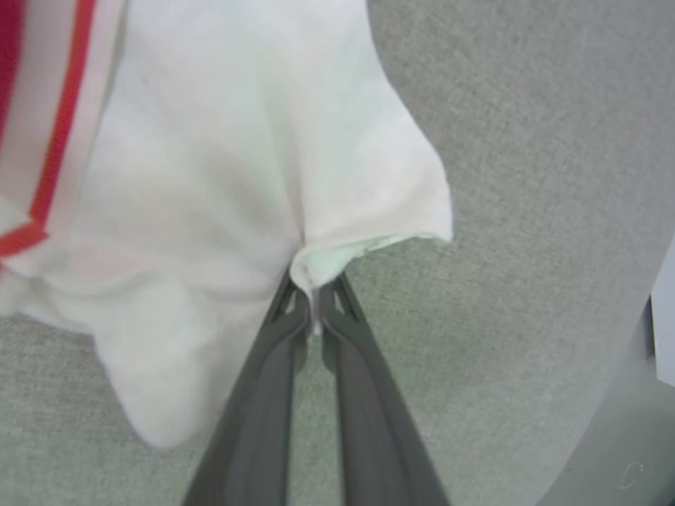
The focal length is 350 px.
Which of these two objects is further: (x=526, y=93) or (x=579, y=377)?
(x=579, y=377)

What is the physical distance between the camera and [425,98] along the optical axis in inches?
4.51

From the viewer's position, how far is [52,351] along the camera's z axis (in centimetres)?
8.8

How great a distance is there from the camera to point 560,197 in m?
0.159

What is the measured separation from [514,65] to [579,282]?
0.373 feet

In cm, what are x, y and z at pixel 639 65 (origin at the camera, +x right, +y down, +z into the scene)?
(14.6, -9.0, 16.8)

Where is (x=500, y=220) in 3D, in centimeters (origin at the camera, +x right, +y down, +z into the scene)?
(6.6, -1.3, 14.4)

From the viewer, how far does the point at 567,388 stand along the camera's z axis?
0.647ft

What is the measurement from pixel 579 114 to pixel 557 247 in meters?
0.059

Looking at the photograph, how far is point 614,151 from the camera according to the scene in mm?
172

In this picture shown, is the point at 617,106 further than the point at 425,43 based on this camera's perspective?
Yes

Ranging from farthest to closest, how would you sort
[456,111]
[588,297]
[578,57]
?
[588,297], [578,57], [456,111]

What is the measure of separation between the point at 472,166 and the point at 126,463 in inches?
6.22

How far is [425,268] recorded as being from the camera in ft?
0.435

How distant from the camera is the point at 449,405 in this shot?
15.9 cm

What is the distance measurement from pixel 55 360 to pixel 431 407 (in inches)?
5.61

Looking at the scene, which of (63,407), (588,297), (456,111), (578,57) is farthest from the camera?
(588,297)

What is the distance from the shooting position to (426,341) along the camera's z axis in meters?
0.144

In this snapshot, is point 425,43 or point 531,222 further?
point 531,222

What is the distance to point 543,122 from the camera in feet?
0.471

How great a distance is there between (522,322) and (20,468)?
0.199 metres

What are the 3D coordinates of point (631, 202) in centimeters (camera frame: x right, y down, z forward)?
(15.5, -2.7, 18.8)
